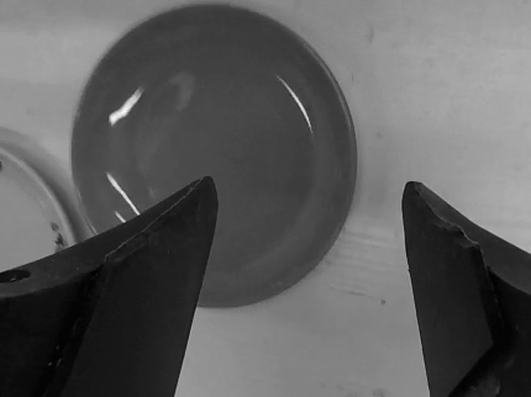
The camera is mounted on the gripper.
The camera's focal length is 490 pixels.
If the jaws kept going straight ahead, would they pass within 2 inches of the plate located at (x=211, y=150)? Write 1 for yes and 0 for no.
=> 0
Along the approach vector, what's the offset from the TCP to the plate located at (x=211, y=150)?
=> Something like 2.8 inches.
